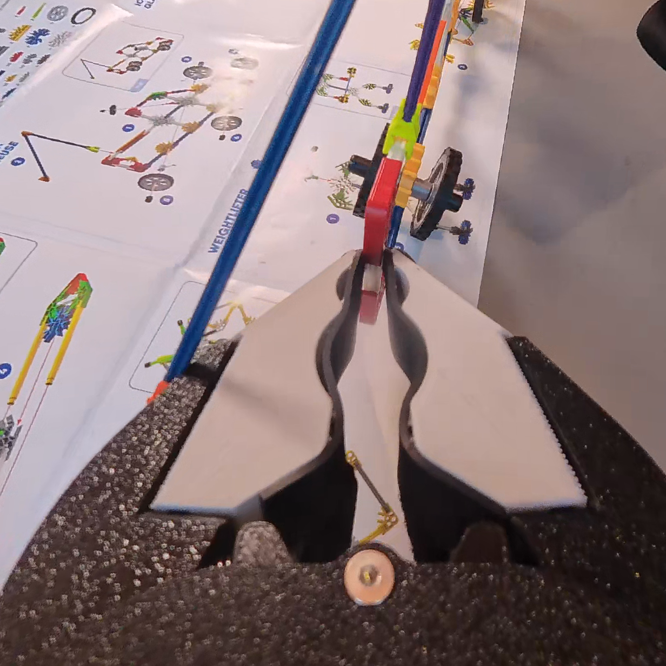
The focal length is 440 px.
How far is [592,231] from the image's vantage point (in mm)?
217

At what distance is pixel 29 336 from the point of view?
0.209 meters

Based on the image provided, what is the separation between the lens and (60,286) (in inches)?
8.63

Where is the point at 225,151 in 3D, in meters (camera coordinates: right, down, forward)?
(-0.061, -0.106, 0.254)

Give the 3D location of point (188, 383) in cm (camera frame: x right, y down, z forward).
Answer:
(-2.7, 0.9, 8.9)

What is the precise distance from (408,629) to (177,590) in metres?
0.027

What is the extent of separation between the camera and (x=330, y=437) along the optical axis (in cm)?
7.6

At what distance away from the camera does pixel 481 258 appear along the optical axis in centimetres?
21.4

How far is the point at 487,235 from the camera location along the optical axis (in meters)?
0.220

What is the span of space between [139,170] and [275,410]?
0.721ft

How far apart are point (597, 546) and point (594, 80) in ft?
1.065

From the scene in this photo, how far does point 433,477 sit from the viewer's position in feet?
0.228

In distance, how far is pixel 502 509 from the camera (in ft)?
0.207

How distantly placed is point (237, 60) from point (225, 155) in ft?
0.292

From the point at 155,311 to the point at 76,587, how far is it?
0.164 meters

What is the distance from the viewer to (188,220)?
0.233m

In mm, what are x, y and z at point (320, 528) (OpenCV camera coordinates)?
(-3, 71, 168)
